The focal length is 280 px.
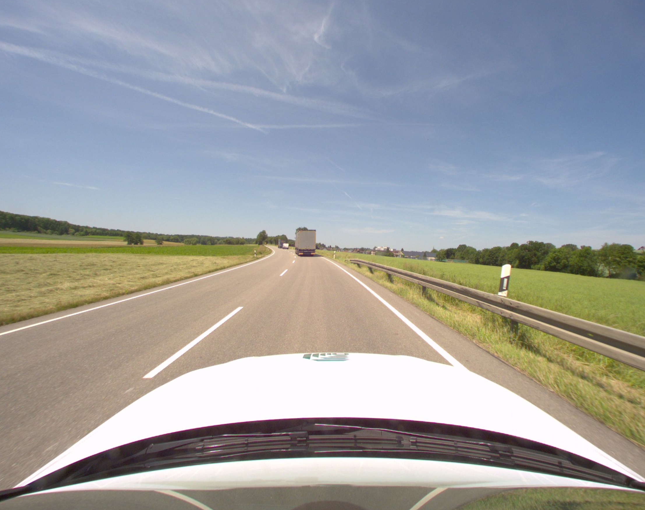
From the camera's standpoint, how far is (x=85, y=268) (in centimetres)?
2495

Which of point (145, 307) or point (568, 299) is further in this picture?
point (568, 299)

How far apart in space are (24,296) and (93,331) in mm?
11959

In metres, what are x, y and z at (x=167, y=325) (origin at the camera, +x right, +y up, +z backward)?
(-3.13, -1.39, -5.72)

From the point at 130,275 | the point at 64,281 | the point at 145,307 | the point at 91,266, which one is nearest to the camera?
the point at 145,307

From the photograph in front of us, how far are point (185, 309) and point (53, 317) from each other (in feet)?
9.14

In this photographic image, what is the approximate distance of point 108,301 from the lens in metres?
8.44

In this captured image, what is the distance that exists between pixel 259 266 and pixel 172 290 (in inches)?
492

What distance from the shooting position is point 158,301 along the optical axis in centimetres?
830

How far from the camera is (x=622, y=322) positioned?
963cm

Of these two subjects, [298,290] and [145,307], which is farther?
[298,290]

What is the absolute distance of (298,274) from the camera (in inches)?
615

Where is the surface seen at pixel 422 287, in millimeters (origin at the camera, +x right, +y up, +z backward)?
(3033, -966, -8606)

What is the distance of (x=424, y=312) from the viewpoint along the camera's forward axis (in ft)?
21.0

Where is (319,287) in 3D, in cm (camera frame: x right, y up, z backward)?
(-12, -120, -1071)

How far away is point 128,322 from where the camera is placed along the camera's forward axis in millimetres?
6012

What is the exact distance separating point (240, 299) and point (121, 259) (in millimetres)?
38274

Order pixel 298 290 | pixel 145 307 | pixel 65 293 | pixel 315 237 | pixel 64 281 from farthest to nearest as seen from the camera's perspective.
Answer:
pixel 315 237 > pixel 64 281 > pixel 65 293 > pixel 298 290 > pixel 145 307

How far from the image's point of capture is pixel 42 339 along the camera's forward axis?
4.89 meters

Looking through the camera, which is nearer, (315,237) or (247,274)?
(247,274)

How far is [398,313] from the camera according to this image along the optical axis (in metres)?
6.36

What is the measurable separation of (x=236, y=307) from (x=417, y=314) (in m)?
4.41

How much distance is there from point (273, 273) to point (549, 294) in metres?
15.2
